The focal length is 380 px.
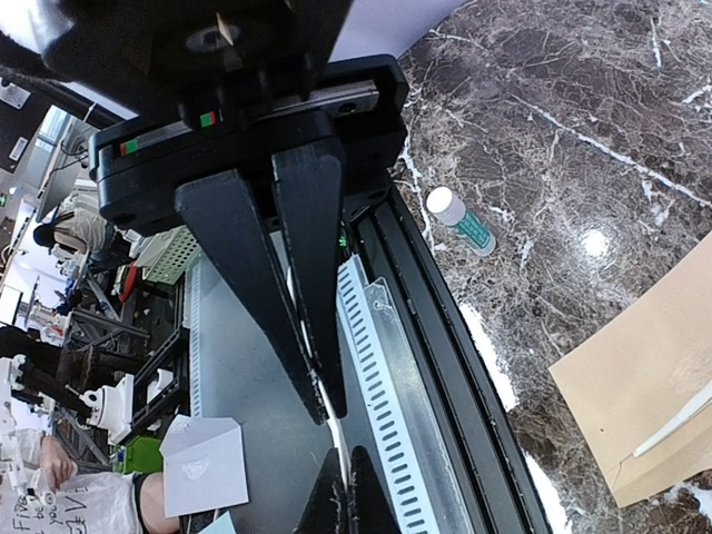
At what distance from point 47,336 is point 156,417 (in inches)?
101.64

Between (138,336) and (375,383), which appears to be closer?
(375,383)

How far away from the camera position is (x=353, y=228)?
0.480m

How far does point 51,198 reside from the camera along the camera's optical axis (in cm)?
77.7

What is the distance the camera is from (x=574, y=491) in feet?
0.679

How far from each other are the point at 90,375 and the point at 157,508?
1828 millimetres

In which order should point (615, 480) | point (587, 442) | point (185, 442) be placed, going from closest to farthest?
point (615, 480) < point (587, 442) < point (185, 442)

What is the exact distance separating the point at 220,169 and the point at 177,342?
69.3cm

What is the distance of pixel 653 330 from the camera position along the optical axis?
20.9 cm

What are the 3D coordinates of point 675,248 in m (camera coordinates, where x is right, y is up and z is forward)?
(0.251, 0.015, 0.214)

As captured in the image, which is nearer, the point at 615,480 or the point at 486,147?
the point at 615,480

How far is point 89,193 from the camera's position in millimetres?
1000

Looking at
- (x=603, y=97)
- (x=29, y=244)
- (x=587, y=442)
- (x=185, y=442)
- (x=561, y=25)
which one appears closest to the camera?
(x=587, y=442)

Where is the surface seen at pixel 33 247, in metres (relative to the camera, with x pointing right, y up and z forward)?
(-2.993, 0.194, 2.812)

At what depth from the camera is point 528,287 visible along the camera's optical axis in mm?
296

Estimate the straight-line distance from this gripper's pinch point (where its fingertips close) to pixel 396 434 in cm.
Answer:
26.0

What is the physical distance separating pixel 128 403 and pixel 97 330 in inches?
102.98

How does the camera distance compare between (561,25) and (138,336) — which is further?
(138,336)

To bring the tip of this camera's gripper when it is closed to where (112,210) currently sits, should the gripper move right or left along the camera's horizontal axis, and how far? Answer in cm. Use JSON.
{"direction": "left", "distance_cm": 6.7}

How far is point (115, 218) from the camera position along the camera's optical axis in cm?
9.9

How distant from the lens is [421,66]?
0.519 m

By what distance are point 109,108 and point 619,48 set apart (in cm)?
75.5

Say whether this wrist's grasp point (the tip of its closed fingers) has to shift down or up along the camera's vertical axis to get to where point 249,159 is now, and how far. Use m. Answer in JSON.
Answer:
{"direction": "up", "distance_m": 0.081}

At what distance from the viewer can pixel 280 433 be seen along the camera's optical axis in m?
0.432

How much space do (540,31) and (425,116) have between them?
0.196m

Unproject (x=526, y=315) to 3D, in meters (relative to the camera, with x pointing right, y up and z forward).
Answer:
(0.149, -0.039, 0.289)

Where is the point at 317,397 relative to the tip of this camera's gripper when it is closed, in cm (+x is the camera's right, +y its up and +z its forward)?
(-0.9, 1.4, 1.3)
